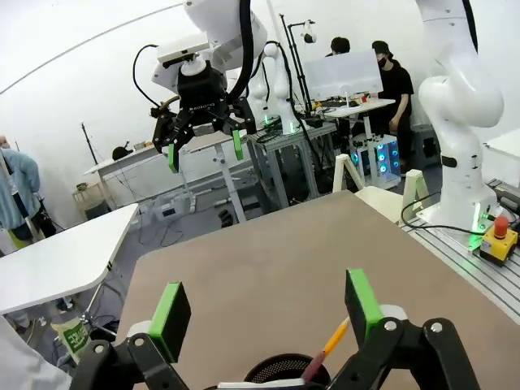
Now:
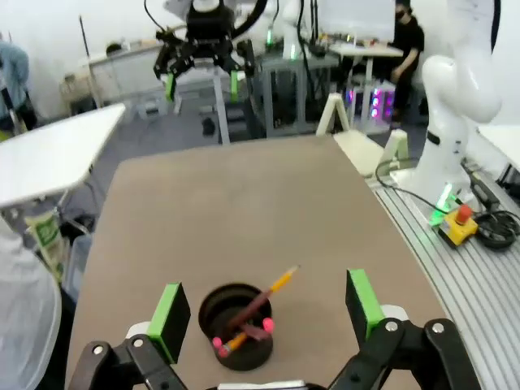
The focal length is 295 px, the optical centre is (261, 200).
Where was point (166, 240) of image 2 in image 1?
[195, 325]
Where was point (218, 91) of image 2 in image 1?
[228, 180]
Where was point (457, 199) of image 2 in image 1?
[489, 216]
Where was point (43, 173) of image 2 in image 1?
[61, 274]
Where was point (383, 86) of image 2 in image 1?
[385, 139]
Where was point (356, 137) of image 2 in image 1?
[372, 191]
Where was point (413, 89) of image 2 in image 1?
[414, 133]
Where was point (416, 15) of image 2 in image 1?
[397, 59]
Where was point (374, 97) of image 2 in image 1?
[379, 151]
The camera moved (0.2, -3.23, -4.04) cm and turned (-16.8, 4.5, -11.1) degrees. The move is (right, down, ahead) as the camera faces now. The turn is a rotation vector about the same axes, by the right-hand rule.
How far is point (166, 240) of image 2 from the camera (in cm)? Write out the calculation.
Same point in image 1: (195, 325)
Lens distortion: too large to triangulate
Depth ≈ 53.6 cm
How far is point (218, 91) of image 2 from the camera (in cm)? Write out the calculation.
Same point in image 1: (228, 180)
Lens distortion: too large to triangulate
Depth ≈ 220.5 cm
